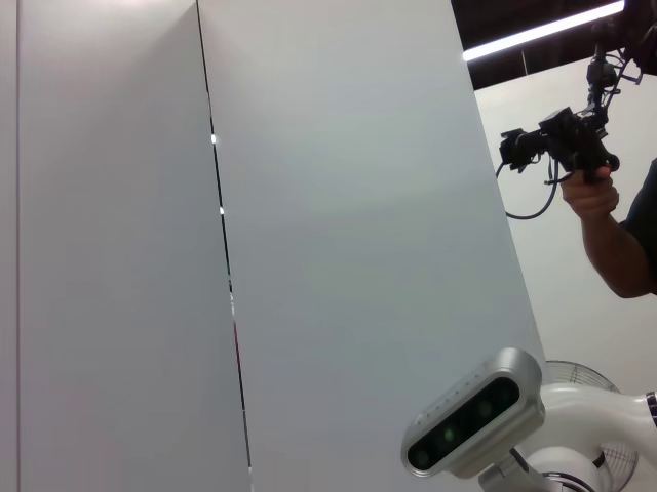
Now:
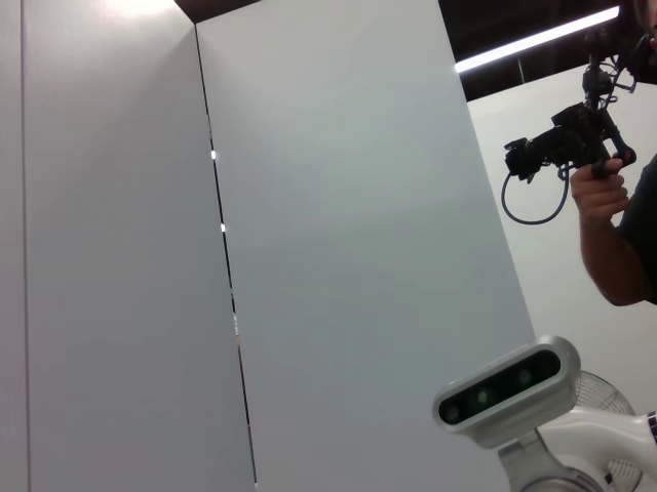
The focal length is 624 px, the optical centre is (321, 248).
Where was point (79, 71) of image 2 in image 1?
[76, 43]
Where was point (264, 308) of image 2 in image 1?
[260, 291]
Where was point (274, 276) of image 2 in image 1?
[272, 259]
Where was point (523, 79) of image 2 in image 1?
[526, 71]
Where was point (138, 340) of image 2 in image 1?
[131, 320]
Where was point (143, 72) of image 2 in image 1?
[142, 47]
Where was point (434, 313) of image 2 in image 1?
[433, 300]
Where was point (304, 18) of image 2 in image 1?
out of view
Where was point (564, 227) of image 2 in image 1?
[564, 220]
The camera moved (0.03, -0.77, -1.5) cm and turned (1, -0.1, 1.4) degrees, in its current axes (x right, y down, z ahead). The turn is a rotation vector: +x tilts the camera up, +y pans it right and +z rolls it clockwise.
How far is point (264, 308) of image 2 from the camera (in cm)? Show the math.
In image 1: (260, 291)
Lens distortion: small
Corrected for the turn = (260, 291) rotated by (-1, 0.1, -1.4) degrees = (262, 303)
Shift in y = 303 − 308 = -5 px, too small to triangulate
Depth by eye ≈ 95.0 cm
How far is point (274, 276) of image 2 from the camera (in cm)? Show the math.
In image 1: (272, 259)
Lens distortion: small
Corrected for the turn = (272, 259) rotated by (-1, 0.1, -1.4) degrees = (273, 271)
Shift in y = 271 − 276 = -5 px, too small to triangulate
Depth by eye ≈ 96.0 cm
